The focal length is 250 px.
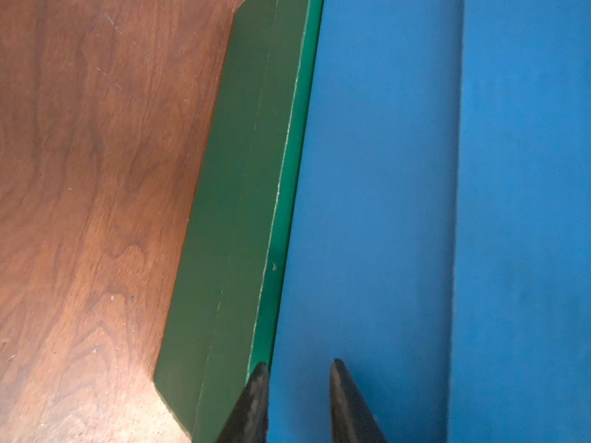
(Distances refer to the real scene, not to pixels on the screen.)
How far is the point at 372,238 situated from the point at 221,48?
0.770 ft

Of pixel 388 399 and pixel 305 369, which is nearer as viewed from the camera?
pixel 388 399

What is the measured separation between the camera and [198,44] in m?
0.221

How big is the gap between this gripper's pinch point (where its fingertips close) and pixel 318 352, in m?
0.008

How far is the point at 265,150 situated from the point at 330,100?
0.045 meters

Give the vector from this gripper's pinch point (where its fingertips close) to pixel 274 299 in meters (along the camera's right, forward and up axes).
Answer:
(-0.013, 0.029, 0.015)

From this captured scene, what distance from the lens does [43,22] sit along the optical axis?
0.515 feet

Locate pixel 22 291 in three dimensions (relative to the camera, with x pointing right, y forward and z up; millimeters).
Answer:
(-159, 148, -38)

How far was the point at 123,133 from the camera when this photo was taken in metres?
0.183

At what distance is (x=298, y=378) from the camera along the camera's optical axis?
10.2cm

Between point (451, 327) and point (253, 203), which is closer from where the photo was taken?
point (451, 327)

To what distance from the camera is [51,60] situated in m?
0.159

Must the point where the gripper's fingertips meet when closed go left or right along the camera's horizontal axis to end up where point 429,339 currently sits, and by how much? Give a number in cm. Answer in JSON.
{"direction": "right", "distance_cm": 3.6}

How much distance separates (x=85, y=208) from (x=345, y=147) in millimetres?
172

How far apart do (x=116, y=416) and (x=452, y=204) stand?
0.795 feet

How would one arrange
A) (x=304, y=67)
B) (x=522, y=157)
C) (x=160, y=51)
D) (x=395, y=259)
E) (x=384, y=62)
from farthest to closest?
1. (x=160, y=51)
2. (x=304, y=67)
3. (x=384, y=62)
4. (x=395, y=259)
5. (x=522, y=157)

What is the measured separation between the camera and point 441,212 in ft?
0.242

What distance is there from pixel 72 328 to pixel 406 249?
205 mm

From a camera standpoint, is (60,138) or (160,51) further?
(160,51)

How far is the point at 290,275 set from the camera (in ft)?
0.402

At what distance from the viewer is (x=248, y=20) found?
0.214 m

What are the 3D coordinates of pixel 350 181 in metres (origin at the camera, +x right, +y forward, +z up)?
(0.024, 0.105, 0.016)

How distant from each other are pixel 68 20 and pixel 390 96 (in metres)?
0.209

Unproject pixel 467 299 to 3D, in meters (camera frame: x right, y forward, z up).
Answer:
(0.045, 0.063, -0.019)

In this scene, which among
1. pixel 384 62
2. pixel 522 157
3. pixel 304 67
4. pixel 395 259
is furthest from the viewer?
pixel 304 67

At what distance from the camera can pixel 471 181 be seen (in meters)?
0.066

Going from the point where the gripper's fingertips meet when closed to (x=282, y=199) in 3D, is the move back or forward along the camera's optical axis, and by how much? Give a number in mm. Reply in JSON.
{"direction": "forward", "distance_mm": 36}
